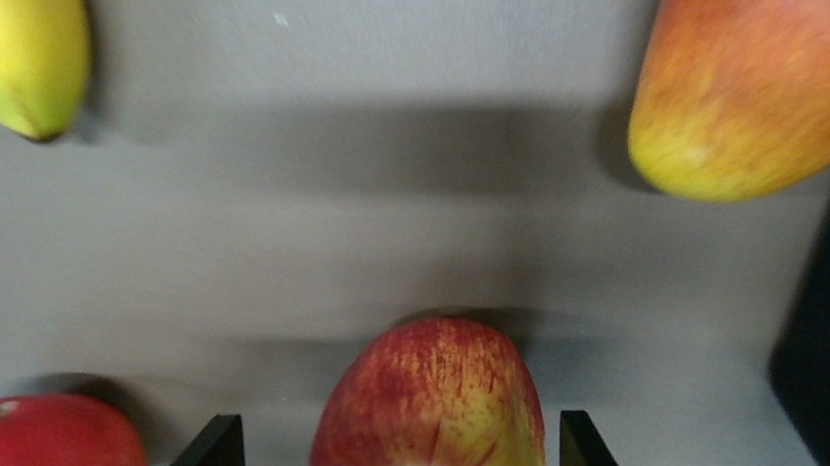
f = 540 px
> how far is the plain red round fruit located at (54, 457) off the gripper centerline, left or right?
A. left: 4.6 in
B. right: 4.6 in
A.
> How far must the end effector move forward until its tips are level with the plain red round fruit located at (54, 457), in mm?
9 mm
